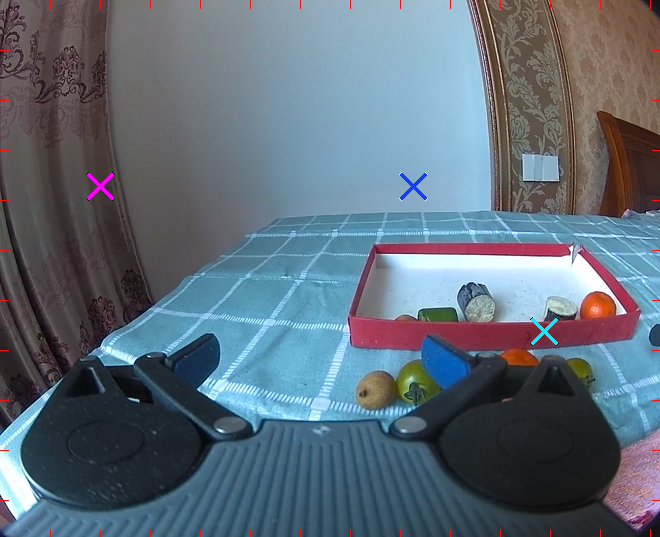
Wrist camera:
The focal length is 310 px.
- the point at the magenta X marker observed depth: 839 mm.
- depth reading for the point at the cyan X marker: 213 mm.
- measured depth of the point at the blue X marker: 912 mm.
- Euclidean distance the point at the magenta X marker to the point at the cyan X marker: 1184 mm.
